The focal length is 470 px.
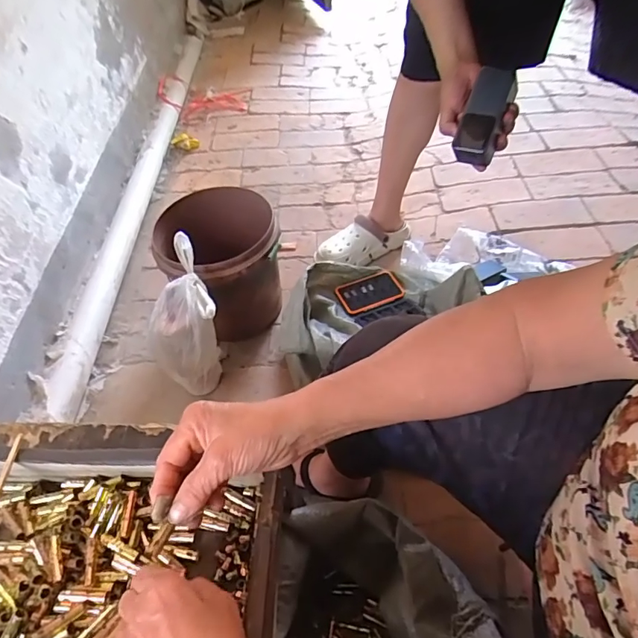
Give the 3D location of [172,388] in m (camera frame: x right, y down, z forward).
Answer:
(-0.324, 0.154, 1.044)

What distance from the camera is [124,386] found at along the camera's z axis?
1.038 m

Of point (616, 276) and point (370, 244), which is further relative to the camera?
point (370, 244)

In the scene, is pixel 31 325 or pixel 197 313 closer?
pixel 197 313

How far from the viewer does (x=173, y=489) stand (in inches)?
14.26

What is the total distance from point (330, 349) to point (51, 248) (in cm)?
70.6

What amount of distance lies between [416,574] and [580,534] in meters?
0.253

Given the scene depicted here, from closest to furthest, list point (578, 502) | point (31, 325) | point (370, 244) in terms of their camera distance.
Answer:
point (578, 502) < point (31, 325) < point (370, 244)

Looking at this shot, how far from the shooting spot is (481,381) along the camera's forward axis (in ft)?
1.254

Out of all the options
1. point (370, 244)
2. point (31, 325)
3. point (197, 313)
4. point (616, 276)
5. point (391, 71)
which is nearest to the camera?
point (616, 276)

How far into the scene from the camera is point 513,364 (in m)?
0.380

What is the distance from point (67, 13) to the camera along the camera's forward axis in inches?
44.01

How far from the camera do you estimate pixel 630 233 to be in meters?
1.109

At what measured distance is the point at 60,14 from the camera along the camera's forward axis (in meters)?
1.095

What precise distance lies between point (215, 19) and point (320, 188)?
50.95 inches

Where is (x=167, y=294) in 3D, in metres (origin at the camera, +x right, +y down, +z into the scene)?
(-0.279, -0.046, 0.866)

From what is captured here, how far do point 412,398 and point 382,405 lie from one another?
0.025 m

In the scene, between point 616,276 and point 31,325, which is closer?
point 616,276

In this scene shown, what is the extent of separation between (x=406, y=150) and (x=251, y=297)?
479mm

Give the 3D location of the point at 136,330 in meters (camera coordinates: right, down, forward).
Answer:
(-0.440, 0.028, 1.134)

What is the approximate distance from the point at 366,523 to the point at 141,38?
169.0 cm

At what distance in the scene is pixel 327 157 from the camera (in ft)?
5.275

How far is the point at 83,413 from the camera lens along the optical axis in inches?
38.53
